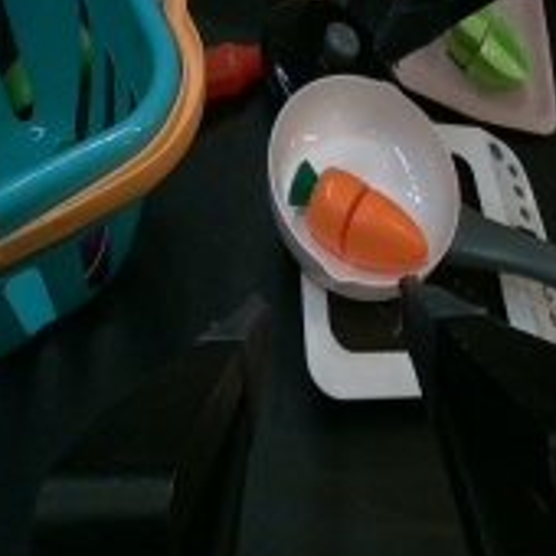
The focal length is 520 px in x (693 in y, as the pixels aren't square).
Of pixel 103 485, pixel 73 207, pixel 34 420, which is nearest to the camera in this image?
pixel 103 485

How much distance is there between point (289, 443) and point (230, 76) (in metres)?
0.197

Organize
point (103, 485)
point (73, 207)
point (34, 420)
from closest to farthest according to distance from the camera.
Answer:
1. point (103, 485)
2. point (73, 207)
3. point (34, 420)

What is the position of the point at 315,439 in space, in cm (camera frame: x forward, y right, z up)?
(30.5, 2.3, -7.1)

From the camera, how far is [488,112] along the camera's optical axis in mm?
410

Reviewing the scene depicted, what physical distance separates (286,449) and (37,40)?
24.0cm

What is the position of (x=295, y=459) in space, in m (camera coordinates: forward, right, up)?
(0.300, 0.011, -0.078)

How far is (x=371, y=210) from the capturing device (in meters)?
0.299

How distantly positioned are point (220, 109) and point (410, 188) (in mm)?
148

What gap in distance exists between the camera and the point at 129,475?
64 millimetres

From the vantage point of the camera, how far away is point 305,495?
29.3 centimetres

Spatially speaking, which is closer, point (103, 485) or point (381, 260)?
point (103, 485)

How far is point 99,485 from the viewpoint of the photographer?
64mm

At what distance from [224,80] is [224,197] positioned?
0.218 ft

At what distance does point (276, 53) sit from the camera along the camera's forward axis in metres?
0.379

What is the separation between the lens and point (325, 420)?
0.309 metres

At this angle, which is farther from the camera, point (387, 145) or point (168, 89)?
point (387, 145)

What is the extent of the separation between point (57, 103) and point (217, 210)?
0.375 ft

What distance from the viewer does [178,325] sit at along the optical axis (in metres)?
0.323

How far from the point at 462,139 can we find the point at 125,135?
0.268 m

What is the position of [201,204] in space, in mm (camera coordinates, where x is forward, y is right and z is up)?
(353, -52, 38)

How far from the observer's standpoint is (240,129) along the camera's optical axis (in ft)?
1.241

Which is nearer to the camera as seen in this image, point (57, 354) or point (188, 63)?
point (188, 63)
